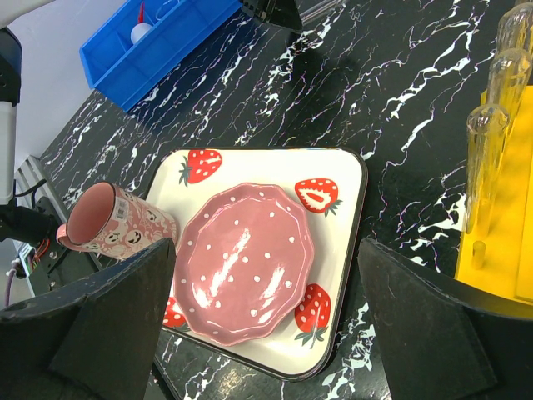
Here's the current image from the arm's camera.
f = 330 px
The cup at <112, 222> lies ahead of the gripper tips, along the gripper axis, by 14.7 cm.
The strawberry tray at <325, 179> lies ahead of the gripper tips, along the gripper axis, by 20.1 cm.
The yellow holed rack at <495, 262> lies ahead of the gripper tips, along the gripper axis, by 5.8 cm.
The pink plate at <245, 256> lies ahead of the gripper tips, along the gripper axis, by 12.8 cm.
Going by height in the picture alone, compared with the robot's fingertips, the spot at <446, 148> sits higher.
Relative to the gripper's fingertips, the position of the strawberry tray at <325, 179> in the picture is higher.
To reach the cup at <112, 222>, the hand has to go left.
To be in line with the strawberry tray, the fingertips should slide 7.1 cm right.
